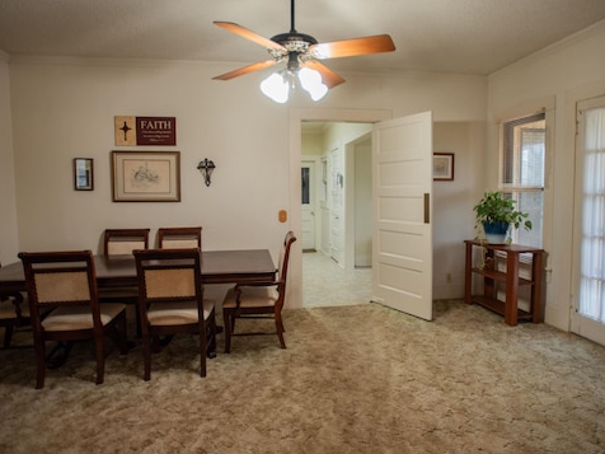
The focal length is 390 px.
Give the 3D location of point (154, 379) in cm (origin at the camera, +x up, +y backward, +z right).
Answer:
(-106, -281, -102)

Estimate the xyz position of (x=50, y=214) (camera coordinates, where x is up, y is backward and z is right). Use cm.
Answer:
(13, -401, -249)

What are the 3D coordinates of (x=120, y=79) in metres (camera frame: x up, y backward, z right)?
(1.47, -3.95, -1.81)

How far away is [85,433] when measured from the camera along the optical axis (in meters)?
2.23

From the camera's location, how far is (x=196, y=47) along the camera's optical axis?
11.8 feet

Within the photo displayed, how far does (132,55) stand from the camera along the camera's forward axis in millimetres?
3820

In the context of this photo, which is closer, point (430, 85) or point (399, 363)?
point (399, 363)

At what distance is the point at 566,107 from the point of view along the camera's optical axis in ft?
10.9

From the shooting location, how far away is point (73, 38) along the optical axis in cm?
341

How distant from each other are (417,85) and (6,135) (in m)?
4.20

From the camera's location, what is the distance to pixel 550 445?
6.49 ft

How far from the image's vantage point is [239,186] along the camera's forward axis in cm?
415

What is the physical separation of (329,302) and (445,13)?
3.12 m

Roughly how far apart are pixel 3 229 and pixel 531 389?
15.0 feet

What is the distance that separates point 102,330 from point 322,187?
228 inches

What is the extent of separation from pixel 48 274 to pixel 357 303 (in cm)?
302

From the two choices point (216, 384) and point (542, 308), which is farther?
point (542, 308)

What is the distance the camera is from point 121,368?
300 cm

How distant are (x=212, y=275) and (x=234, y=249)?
1.24 m

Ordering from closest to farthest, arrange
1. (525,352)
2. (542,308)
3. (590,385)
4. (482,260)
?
1. (590,385)
2. (525,352)
3. (542,308)
4. (482,260)

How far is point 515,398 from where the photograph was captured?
7.93 feet

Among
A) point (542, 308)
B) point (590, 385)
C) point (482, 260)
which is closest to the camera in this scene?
point (590, 385)

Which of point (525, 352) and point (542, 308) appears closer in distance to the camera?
point (525, 352)
